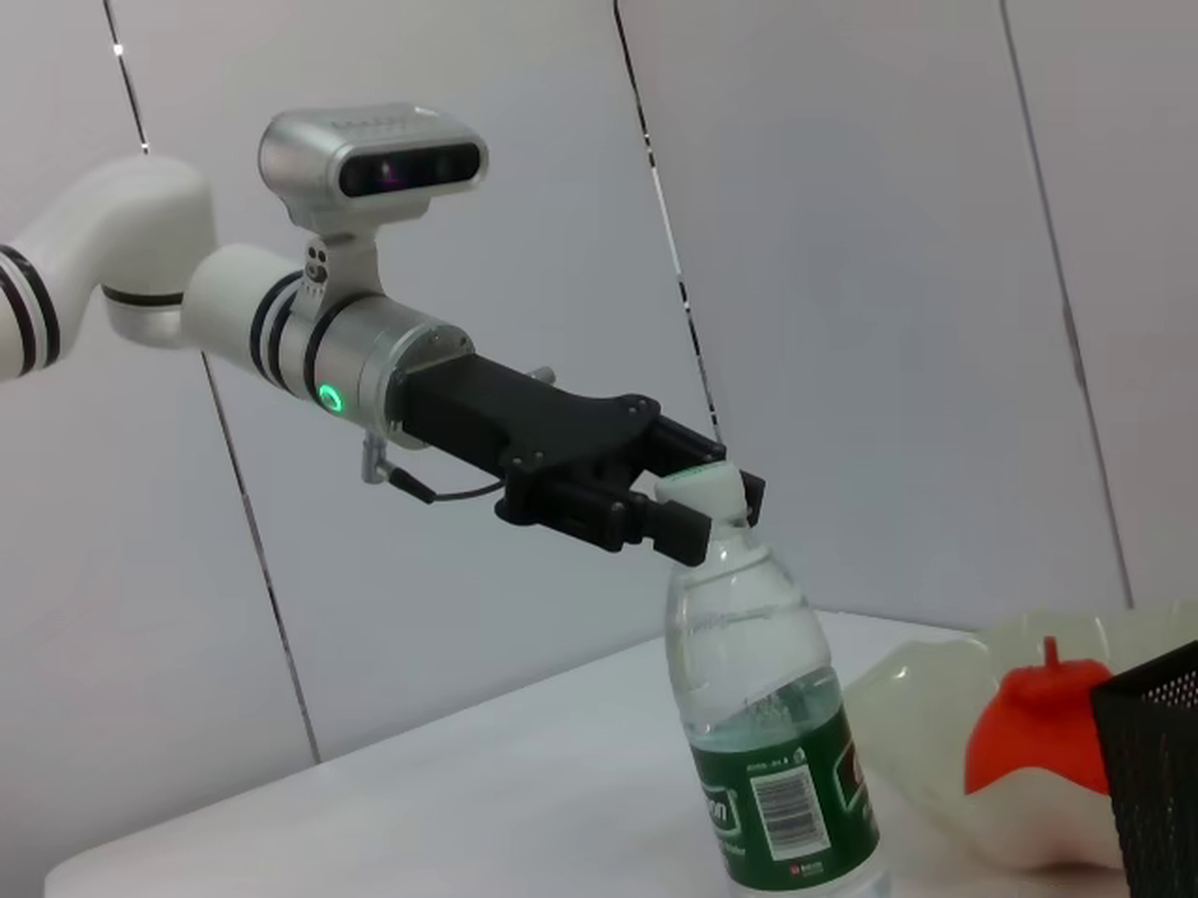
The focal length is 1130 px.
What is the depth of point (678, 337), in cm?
98.2
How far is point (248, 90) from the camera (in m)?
0.847
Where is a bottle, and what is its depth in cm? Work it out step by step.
Position in the image: (755, 681)
Edges: (680, 713), (831, 671)
Span in pixels = sqrt((831 - 680)^2 + (713 - 671)^2) = 157 px
Physical span ≈ 5.9 cm
Depth = focal length * physical span / span in pixels = 1130 * 5.9 / 157 = 42.5 cm
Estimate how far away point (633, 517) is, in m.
0.414
